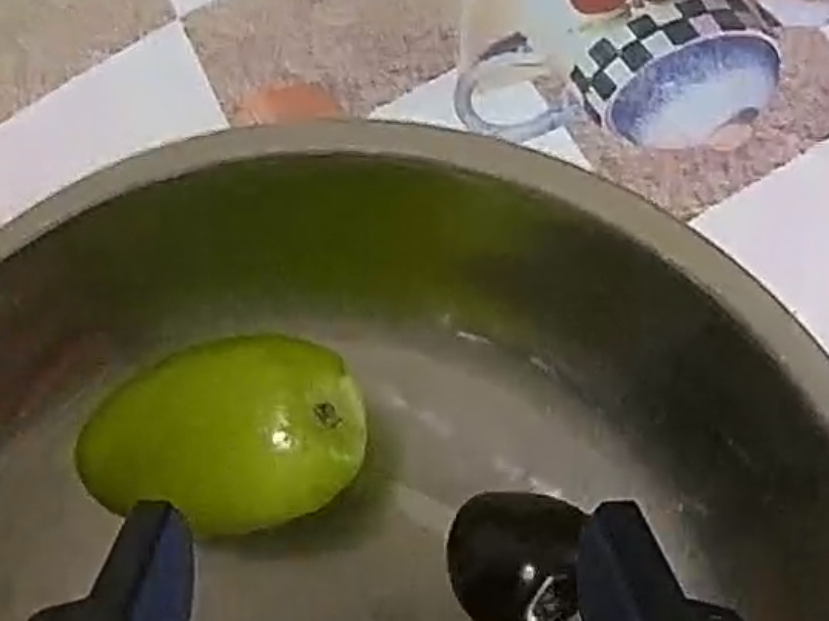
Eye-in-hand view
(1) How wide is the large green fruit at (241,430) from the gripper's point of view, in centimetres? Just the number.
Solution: 3.5
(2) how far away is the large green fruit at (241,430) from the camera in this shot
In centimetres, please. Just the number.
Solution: 16.2
